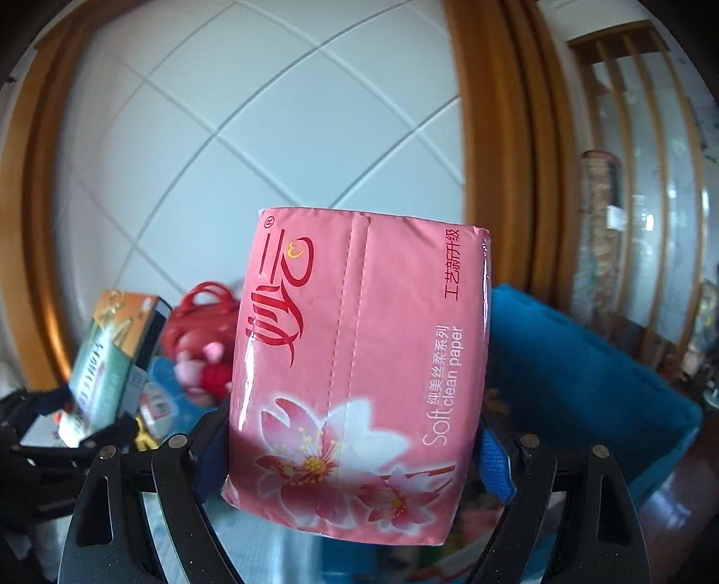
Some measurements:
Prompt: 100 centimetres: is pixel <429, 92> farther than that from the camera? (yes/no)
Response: No

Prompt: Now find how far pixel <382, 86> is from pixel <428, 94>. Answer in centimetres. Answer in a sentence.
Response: The distance from pixel <428, 94> to pixel <382, 86> is 15.0 centimetres.

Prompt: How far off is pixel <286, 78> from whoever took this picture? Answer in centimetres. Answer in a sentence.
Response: Along the camera's viewing axis, pixel <286, 78> is 57.3 centimetres out.

